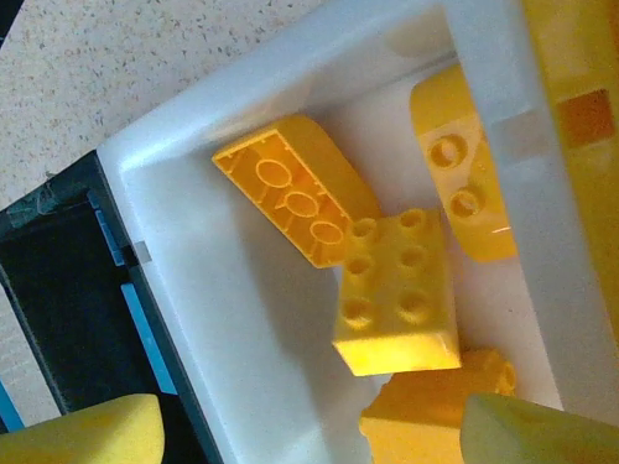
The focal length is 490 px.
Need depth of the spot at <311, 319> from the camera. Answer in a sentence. The z-distance from the camera to the spot at <311, 319> is 19.1 cm.
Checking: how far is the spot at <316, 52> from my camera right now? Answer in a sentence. The spot at <316, 52> has a depth from the camera of 9.5 cm.
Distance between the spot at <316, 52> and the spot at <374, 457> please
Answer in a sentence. The spot at <316, 52> and the spot at <374, 457> sit about 12.9 cm from each other.
